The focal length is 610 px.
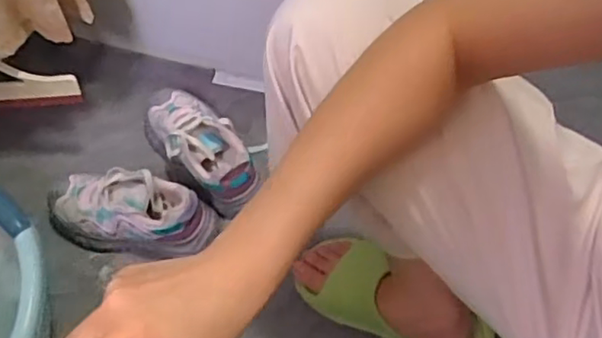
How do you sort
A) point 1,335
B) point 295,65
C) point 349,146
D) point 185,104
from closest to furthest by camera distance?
point 349,146
point 295,65
point 1,335
point 185,104

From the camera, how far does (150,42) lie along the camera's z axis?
0.99 meters

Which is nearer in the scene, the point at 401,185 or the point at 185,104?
the point at 401,185

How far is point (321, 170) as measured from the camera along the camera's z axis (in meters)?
0.40

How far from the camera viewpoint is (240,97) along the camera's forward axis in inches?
38.16

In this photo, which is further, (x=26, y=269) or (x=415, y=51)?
(x=26, y=269)

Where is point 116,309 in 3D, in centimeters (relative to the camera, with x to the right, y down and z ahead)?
(-10.4, 7.9, 34.4)

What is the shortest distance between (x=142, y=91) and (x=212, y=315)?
2.227ft

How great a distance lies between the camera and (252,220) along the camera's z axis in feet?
1.28

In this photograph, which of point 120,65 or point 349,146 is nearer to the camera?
point 349,146

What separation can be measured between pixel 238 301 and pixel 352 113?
0.14 m

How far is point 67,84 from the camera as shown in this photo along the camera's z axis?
0.82m

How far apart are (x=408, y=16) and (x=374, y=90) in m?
0.06

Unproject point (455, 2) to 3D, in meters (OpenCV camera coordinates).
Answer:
(0.099, -0.107, 0.391)

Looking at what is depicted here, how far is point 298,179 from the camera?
1.298ft

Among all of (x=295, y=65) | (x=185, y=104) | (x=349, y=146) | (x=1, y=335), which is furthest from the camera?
(x=185, y=104)

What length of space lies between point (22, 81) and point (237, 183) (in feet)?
1.06

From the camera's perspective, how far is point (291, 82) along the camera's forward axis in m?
0.48

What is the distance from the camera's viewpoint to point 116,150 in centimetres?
92.9

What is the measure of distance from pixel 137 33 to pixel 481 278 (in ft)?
2.29

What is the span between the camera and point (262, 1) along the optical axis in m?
0.85

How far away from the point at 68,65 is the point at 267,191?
2.246 ft

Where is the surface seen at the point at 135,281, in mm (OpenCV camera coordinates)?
(-100, 68, 367)
